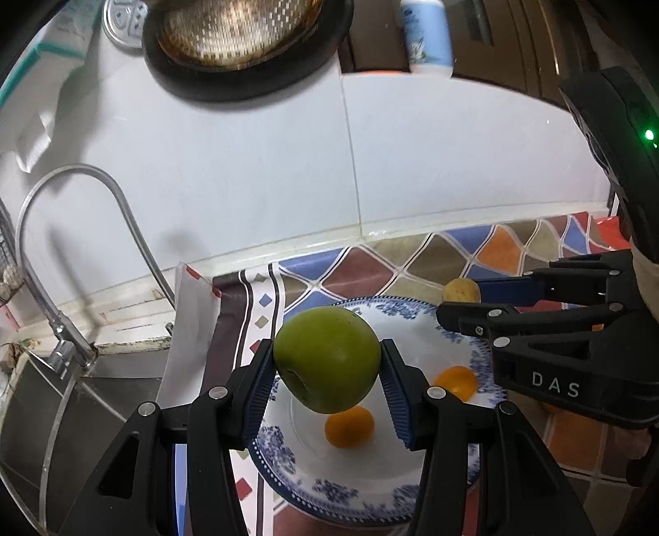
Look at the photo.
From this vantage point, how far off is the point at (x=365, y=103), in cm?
22.6 centimetres
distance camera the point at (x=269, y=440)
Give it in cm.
16.1 centimetres
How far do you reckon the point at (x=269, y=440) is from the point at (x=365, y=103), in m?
0.331 metres
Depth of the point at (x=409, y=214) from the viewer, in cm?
31.2 centimetres
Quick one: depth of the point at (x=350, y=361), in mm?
90 millimetres
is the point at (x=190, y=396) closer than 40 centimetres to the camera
yes
